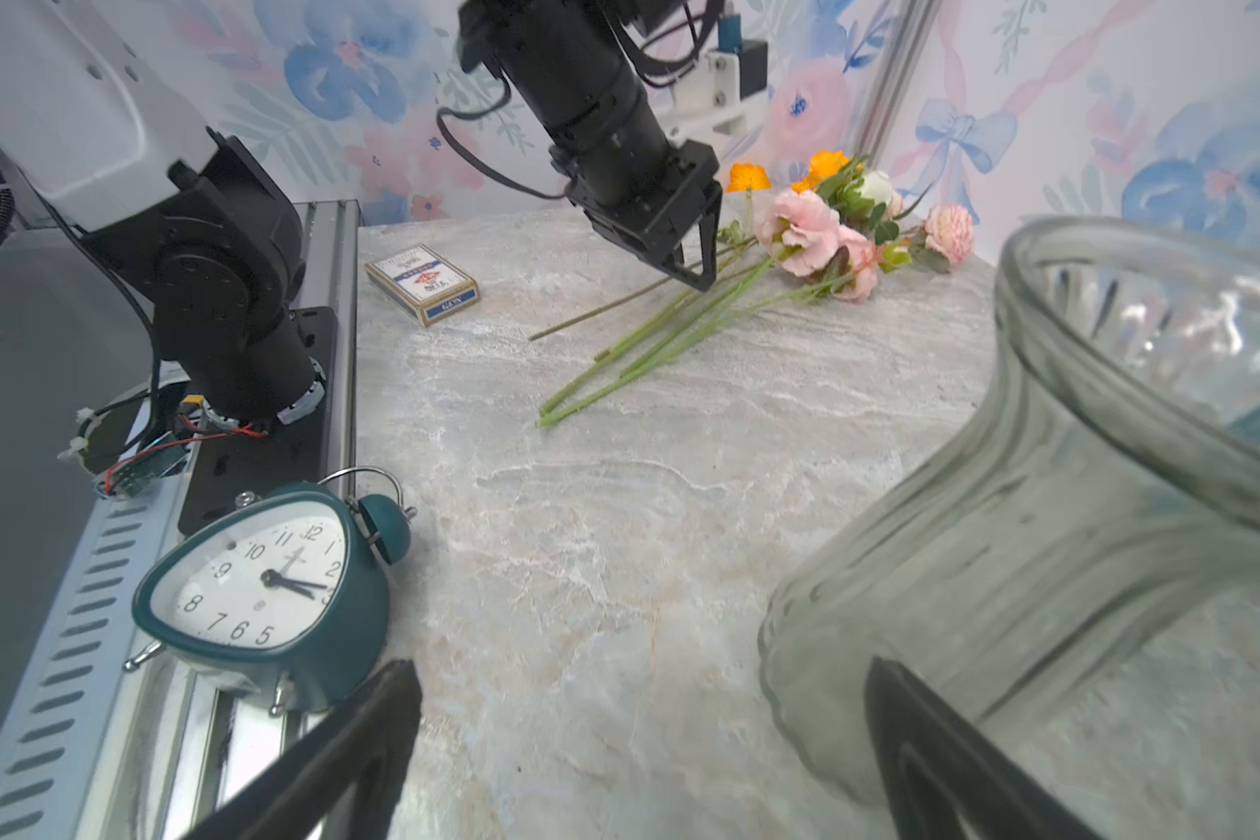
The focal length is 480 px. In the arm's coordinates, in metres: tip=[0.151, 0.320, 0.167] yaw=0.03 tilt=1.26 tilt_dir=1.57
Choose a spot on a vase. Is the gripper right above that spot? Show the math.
Vase: at (1030, 520)
Where the gripper would land: (603, 816)
Error right in the picture ≈ 0.095 m
Error up in the picture ≈ 0.033 m
Picture right, in the arm's axes = (cos(yaw), sin(yaw)) = (cos(0.03), sin(0.03)) = (1.000, 0.030)
Picture up, in the arm's axes = (-sin(yaw), cos(yaw)) = (-0.030, 1.000)
Move = error right * picture right + error up * picture up = 0.095 * (1.000, 0.030) + 0.033 * (-0.030, 1.000) = (0.094, 0.036) m
Target = tip + move = (0.151, 0.320) + (0.094, 0.036) = (0.245, 0.356) m
Length of the move = sqrt(0.094^2 + 0.036^2) = 0.101 m
Lined up (within 0.02 m)? 0.101 >= 0.02, so no
